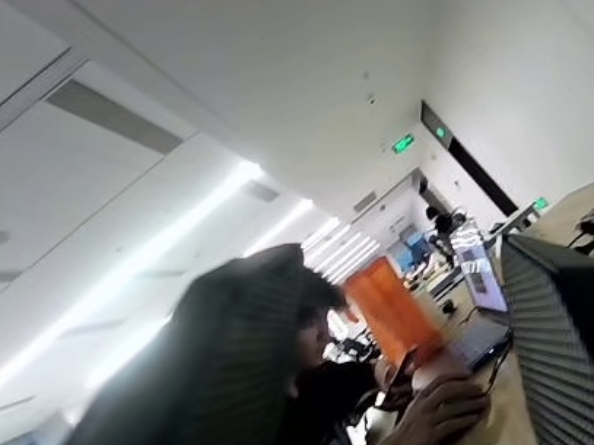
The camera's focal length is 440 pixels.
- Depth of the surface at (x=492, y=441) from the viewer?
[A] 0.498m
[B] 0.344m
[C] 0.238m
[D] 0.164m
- [A]
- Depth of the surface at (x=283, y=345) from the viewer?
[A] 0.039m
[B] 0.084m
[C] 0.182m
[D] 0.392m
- [B]
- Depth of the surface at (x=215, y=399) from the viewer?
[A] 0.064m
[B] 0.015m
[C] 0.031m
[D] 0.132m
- [A]
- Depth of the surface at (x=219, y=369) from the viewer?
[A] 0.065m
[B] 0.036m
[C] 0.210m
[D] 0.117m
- [A]
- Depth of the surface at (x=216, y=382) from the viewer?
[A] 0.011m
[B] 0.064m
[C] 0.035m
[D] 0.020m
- [B]
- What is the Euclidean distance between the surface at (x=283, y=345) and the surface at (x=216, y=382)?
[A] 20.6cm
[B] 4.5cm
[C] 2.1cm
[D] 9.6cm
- [C]
